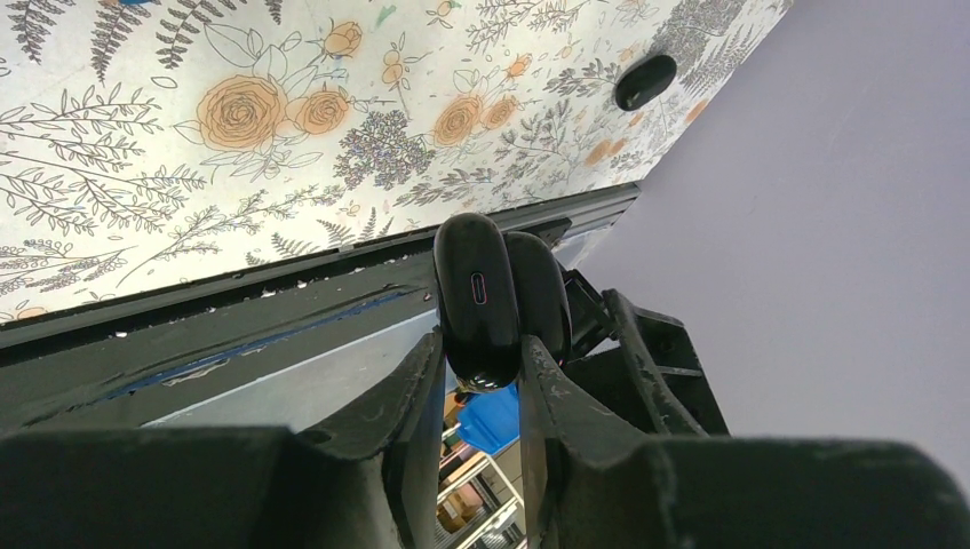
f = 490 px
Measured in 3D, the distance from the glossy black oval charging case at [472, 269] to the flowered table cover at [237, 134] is 0.15m.
